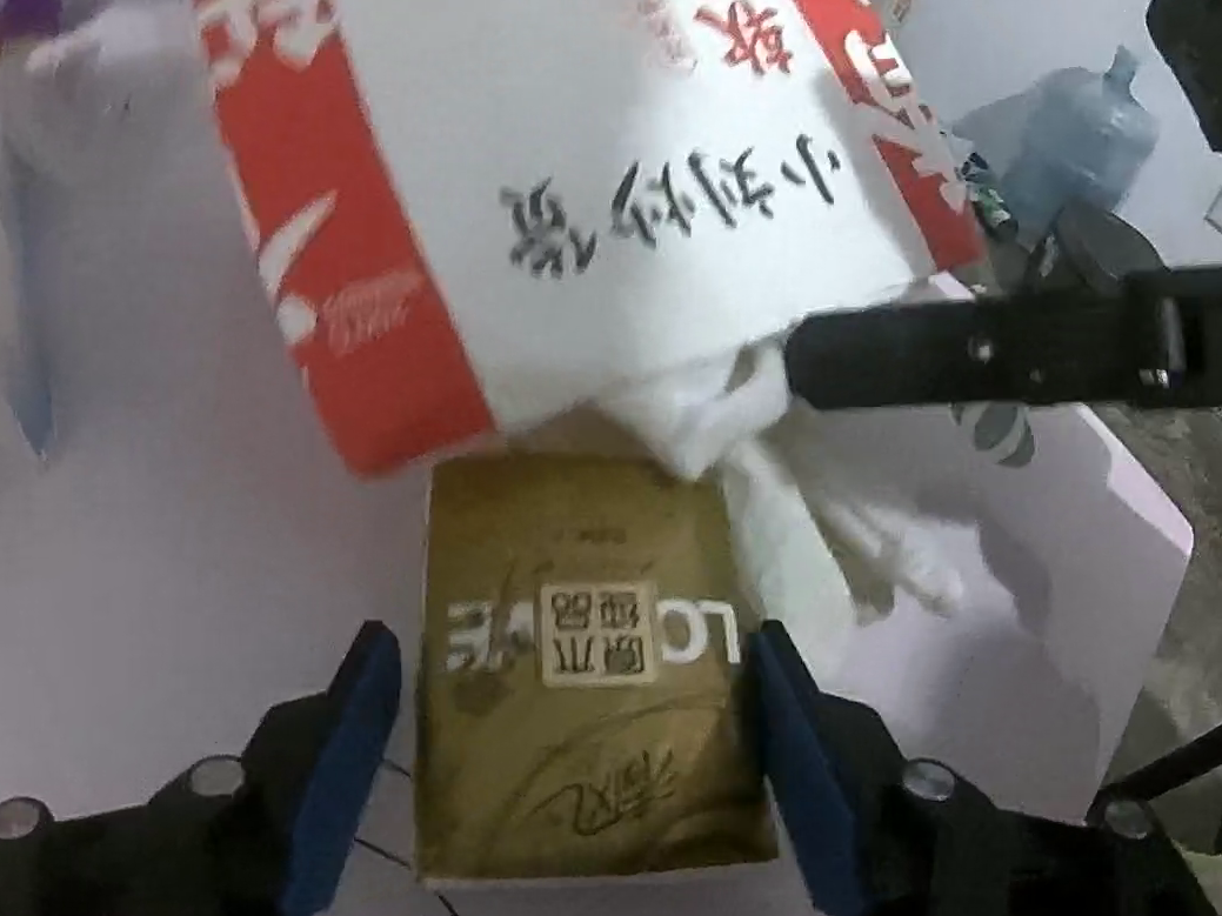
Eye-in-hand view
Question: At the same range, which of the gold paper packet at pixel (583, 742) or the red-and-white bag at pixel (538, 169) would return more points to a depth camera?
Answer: The red-and-white bag.

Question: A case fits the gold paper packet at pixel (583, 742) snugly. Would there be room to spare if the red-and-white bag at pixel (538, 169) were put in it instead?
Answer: No.

